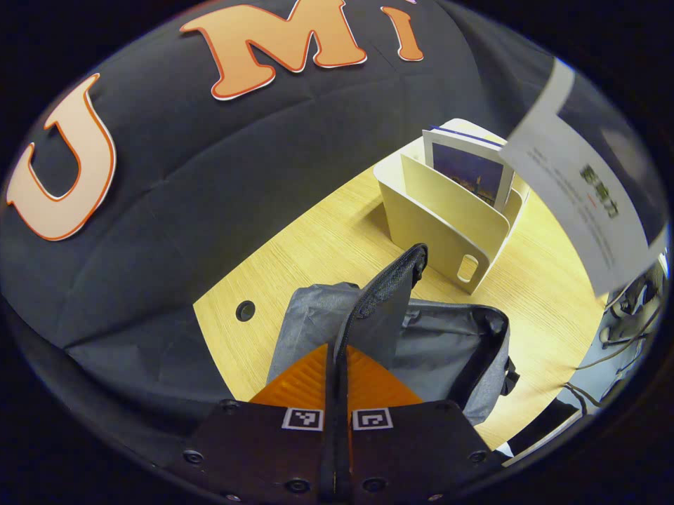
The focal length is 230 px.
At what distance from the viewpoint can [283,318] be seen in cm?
41.1

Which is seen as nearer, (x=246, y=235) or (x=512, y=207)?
(x=512, y=207)

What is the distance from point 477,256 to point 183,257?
58.9cm

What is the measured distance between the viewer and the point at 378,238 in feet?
1.651

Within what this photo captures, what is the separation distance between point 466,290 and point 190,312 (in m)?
0.719

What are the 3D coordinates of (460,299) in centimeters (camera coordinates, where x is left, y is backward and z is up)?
(-23.1, -36.4, -9.7)

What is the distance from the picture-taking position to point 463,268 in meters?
0.392

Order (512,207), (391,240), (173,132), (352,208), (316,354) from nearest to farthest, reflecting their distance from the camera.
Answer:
1. (316,354)
2. (173,132)
3. (512,207)
4. (391,240)
5. (352,208)

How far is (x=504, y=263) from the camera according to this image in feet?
1.209

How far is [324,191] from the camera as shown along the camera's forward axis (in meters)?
0.607

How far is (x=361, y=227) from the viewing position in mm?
535

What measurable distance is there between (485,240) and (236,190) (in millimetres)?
510

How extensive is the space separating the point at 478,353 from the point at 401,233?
29.2 cm

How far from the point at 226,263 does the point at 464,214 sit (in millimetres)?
574

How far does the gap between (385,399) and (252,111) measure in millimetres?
472

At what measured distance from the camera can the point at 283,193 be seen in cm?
51.9

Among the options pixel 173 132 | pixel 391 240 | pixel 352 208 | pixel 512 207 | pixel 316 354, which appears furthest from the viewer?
pixel 352 208

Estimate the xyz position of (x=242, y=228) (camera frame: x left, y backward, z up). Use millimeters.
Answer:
(230, -511, 68)

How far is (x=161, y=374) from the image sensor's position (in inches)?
18.15

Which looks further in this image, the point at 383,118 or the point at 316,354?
the point at 383,118

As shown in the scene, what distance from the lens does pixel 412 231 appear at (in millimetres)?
384

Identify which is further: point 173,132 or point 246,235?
point 246,235

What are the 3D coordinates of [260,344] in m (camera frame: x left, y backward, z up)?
(0.165, -0.426, -0.226)
